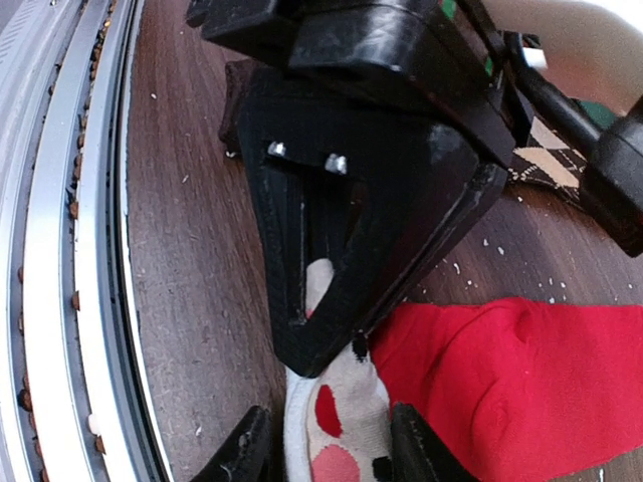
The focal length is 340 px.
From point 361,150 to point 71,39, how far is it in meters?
0.26

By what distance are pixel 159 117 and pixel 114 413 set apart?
137 mm

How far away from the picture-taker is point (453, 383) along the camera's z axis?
109 millimetres

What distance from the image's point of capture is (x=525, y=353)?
4.64 inches

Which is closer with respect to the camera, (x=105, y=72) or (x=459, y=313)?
(x=459, y=313)

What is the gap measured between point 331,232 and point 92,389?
10.3 centimetres

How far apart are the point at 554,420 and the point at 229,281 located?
147 mm

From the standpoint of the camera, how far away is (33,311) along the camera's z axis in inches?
3.96

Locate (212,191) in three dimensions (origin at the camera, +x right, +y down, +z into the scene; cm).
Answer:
(-4.9, -2.0, 14.0)

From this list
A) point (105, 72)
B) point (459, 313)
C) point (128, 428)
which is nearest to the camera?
point (128, 428)

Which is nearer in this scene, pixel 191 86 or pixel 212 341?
pixel 212 341

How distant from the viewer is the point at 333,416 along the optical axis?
0.09 metres

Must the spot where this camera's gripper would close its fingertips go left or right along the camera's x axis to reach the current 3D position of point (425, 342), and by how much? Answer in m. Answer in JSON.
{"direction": "right", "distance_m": 0.035}

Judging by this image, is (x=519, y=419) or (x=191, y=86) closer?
(x=519, y=419)

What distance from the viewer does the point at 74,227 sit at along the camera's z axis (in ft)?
0.40

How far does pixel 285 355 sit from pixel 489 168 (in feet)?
0.26

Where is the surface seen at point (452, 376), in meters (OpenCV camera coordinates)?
(0.046, 0.050, 0.110)

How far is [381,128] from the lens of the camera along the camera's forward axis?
63mm

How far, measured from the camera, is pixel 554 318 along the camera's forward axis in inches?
5.24

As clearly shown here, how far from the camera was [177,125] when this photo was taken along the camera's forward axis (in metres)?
0.15

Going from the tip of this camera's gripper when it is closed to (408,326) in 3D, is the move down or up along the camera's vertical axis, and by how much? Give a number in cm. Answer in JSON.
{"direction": "up", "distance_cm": 2.3}

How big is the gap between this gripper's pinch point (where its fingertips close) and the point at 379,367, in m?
0.03

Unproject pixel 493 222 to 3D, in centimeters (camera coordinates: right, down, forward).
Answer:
(8.6, -0.8, 16.1)

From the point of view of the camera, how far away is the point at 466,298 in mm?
139

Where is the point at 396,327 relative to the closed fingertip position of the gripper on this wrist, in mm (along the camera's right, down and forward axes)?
(23, -24, 23)

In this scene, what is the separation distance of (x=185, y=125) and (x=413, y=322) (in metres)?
0.14

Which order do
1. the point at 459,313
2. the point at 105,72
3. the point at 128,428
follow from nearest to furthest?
the point at 128,428 → the point at 459,313 → the point at 105,72
